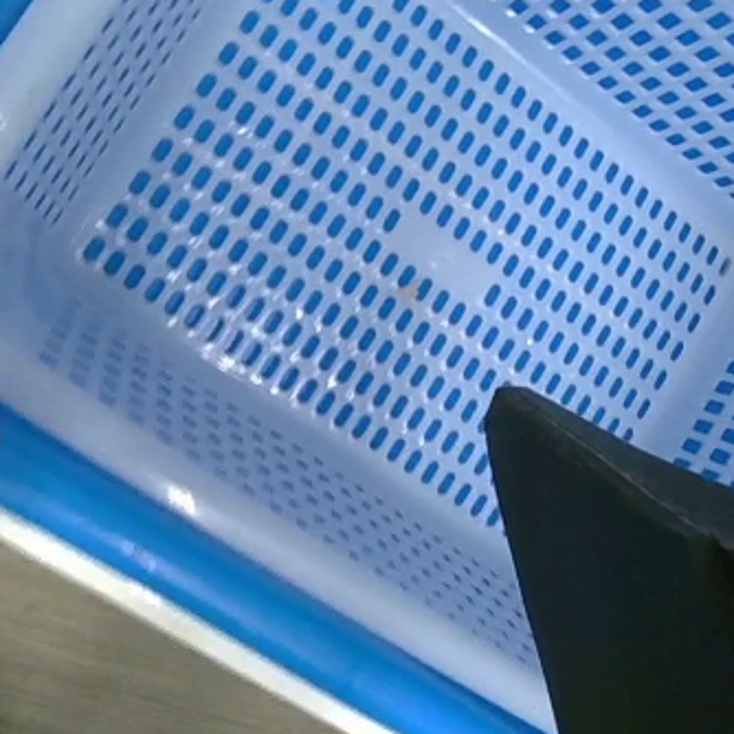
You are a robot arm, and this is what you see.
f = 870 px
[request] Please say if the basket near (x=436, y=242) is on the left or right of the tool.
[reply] right
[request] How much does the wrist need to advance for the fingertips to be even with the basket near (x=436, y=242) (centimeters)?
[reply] roughly 17.5 centimeters
